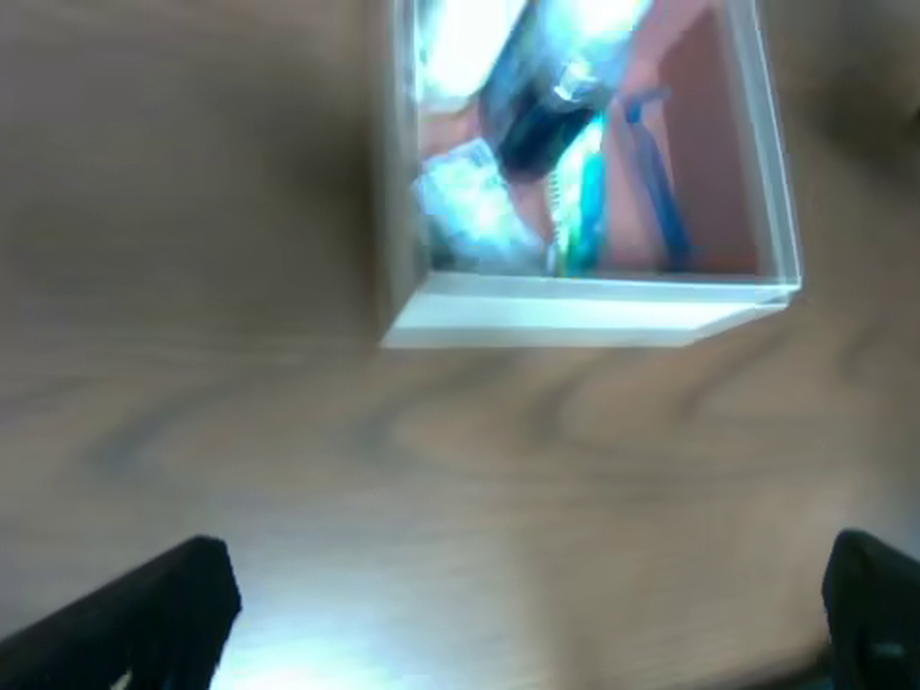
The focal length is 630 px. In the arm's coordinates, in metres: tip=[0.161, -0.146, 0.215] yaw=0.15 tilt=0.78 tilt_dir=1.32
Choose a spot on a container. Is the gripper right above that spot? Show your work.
Container: at (568, 311)
Going straight down, the gripper lands at: (342, 520)
Gap right in the picture: about 0.091 m
Gap up in the picture: about 0.098 m
Picture right, in the arm's axes = (cos(yaw), sin(yaw)) = (cos(0.15), sin(0.15)) = (0.989, 0.149)
Picture up, in the arm's axes = (-sin(yaw), cos(yaw)) = (-0.149, 0.989)
Move = gap right * picture right + gap up * picture up = 0.091 * (0.989, 0.149) + 0.098 * (-0.149, 0.989) = (0.075, 0.110) m
New position = tip + move = (0.161, -0.146) + (0.075, 0.110) = (0.236, -0.036) m
Length of the move = sqrt(0.075^2 + 0.110^2) = 0.133 m
Lined up (within 0.02 m)? 0.133 >= 0.02, so no
